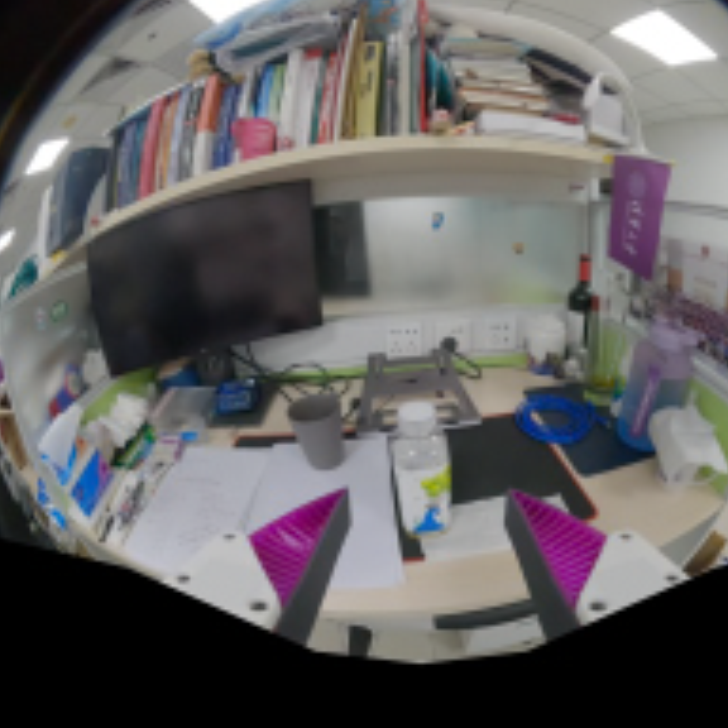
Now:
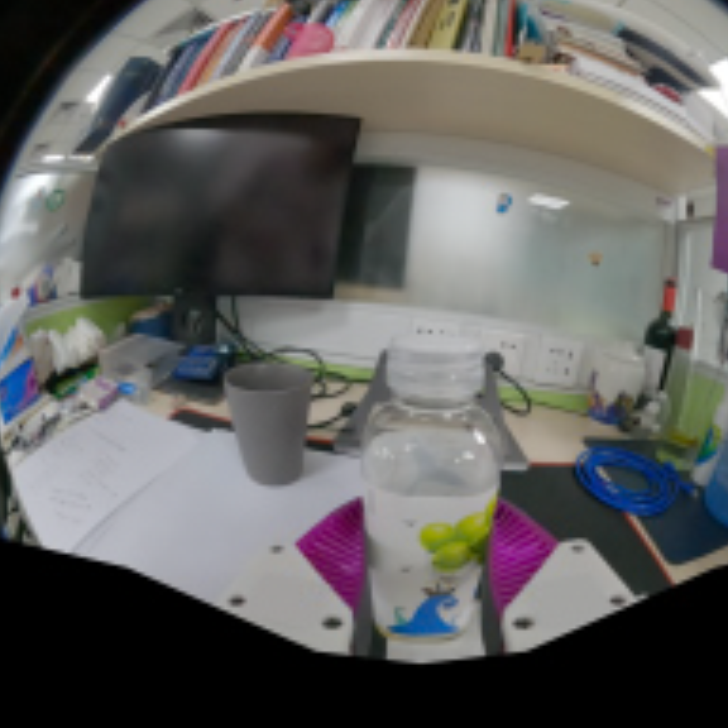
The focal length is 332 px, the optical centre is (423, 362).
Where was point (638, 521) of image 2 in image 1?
[560, 448]
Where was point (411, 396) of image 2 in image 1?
[407, 434]
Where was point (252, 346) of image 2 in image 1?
[267, 371]
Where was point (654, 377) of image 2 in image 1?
[576, 335]
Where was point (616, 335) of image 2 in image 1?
[544, 302]
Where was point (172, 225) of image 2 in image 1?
[182, 302]
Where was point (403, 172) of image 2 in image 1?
[352, 206]
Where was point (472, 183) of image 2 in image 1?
[409, 210]
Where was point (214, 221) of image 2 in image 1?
[217, 292]
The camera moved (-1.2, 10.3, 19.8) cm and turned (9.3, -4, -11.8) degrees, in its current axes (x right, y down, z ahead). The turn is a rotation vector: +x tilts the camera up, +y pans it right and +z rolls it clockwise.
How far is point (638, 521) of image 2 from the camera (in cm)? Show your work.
Match in image 1: (560, 448)
Lens distortion: too large to triangulate
Depth ≈ 27.3 cm
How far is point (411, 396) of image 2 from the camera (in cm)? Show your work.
Match in image 1: (407, 434)
Lens distortion: small
With the camera's turn undone = (407, 434) rotated by (-9.3, 4, 11.8) degrees = (409, 490)
Shift in y = 490 - 396 = 94 px
Pixels from centre = 490 - 362 = 128 px
Depth = (focal length · move down - pixels from centre · move ahead) / shift = (332 · 10.3 - 128 · 19.8) / 94 = (3419.6 - 2534.4) / 94 = 885.2 / 94 = 9.4 cm
